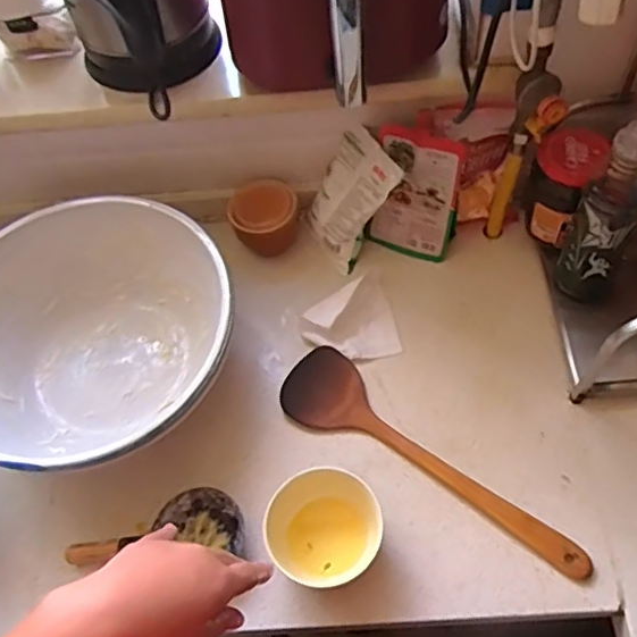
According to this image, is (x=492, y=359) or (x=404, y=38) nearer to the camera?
(x=404, y=38)

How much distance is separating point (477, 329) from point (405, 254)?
0.482 ft

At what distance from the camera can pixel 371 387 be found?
76.5 cm

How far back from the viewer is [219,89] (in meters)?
0.795

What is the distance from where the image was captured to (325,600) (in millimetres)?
650

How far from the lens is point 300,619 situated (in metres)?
0.645

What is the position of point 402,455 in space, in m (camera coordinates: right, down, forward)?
(0.093, 0.151, 0.718)

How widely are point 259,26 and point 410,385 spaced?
42.6cm

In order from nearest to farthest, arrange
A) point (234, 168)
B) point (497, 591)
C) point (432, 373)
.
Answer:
point (497, 591), point (432, 373), point (234, 168)

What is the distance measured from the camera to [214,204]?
0.925m

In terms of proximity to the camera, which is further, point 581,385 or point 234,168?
point 234,168

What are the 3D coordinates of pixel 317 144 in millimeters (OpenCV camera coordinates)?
(0, -214, 819)

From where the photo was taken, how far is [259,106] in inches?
29.84

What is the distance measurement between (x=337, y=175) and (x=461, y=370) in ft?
0.961

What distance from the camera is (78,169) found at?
893 millimetres

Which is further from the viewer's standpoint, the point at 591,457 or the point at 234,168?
the point at 234,168

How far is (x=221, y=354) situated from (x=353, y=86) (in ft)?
0.995

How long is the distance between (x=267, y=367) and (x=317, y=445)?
0.118 m

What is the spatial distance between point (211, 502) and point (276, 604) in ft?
0.411

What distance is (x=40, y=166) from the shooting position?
2.891ft

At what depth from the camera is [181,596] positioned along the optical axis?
41.4cm

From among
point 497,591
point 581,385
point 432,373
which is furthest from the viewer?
point 432,373

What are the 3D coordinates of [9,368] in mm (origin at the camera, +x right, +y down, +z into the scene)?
(-362, 59, 788)
